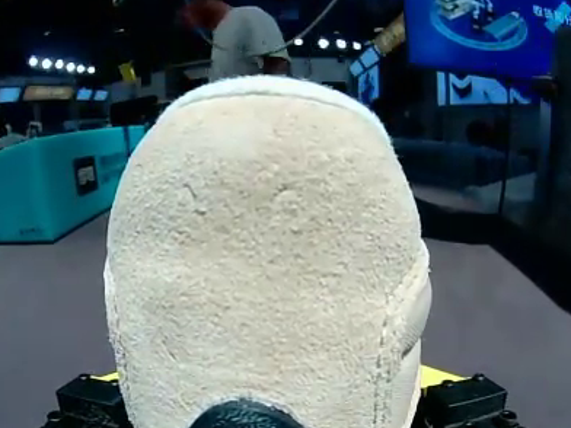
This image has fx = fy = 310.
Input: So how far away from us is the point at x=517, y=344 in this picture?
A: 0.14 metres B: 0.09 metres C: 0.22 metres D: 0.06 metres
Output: A
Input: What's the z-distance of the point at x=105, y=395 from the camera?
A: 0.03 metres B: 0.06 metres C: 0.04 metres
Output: B
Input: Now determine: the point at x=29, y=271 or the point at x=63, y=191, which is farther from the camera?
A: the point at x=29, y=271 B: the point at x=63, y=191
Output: B
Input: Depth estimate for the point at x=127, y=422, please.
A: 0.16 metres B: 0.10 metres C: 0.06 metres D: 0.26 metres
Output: C
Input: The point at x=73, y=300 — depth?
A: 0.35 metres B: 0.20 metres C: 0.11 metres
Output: B
